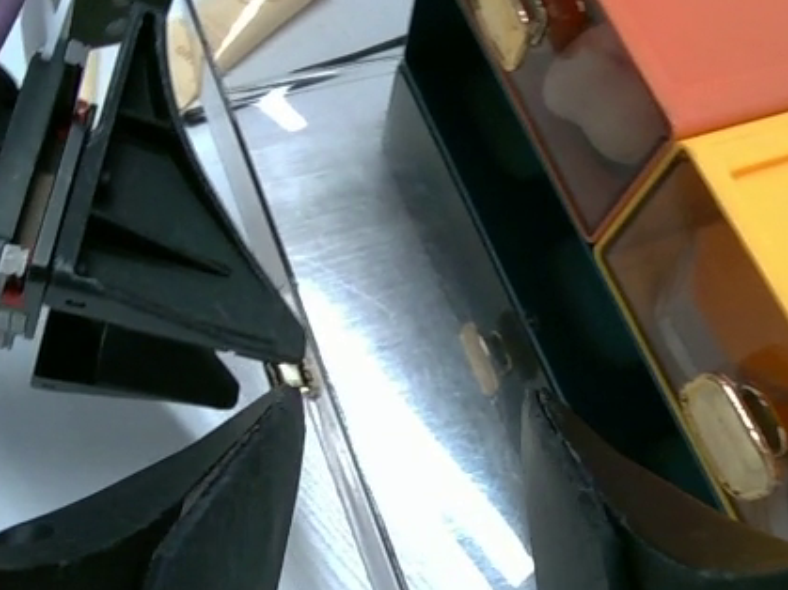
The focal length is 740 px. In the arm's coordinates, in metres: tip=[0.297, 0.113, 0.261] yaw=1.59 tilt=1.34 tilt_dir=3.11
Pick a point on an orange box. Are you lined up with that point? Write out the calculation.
Orange box: pixel (657, 2)
Where the gripper would land if it went straight down: (319, 565)
Offset right in the image ≈ 0.079 m
Offset up in the image ≈ 0.147 m
Image right, in the arm's axes = (cos(yaw), sin(yaw)) = (cos(1.59), sin(1.59)) = (-0.019, 1.000)
Image up, in the arm's axes = (-sin(yaw), cos(yaw)) = (-1.000, -0.019)
Move = offset right × image right + offset up × image up = 0.079 × (-0.019, 1.000) + 0.147 × (-1.000, -0.019) = (-0.149, 0.076) m
Goal = tip + move = (0.297, 0.113) + (-0.149, 0.076) = (0.148, 0.189) m
Length of the move = √((-0.149)² + 0.076²) = 0.167 m
Lined up (within 0.02 m)? 0.167 ≥ 0.02, so no
